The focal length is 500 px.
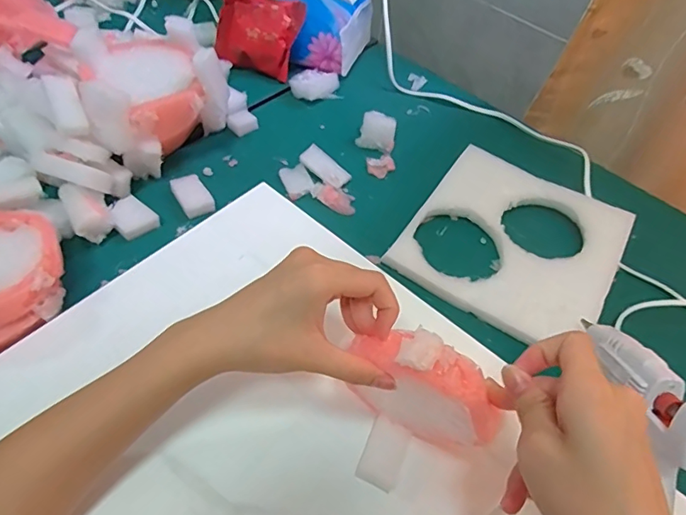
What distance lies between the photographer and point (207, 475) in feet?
1.03

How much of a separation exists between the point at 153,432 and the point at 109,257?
0.17m

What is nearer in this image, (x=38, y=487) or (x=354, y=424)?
(x=38, y=487)

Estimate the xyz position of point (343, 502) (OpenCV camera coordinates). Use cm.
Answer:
(0.1, 15.6, 31.8)

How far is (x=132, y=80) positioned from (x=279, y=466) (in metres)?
0.36

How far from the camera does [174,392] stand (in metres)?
0.27

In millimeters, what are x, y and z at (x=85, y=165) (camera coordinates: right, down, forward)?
(-213, -76, 414)

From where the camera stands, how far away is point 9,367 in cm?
36.0

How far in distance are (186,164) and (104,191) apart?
91 mm

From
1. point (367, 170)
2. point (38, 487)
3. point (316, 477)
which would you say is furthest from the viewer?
point (367, 170)

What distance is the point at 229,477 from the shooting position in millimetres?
317

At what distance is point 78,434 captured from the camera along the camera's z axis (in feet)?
0.85

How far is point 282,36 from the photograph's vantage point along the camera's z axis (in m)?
0.56

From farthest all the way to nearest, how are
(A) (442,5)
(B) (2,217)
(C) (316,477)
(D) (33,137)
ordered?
(A) (442,5) > (D) (33,137) > (B) (2,217) > (C) (316,477)

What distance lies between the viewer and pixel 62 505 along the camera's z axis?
275mm

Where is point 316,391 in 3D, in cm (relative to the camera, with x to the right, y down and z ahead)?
(-1.9, 9.5, 35.6)

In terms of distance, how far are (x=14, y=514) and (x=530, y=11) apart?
73.3 centimetres

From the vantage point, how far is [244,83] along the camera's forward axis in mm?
584

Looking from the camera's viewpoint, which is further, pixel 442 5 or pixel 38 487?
pixel 442 5

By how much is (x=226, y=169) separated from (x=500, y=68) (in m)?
0.44

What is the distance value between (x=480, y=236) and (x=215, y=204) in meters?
0.25

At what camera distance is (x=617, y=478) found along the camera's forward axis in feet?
0.66

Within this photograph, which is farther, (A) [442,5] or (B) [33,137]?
(A) [442,5]
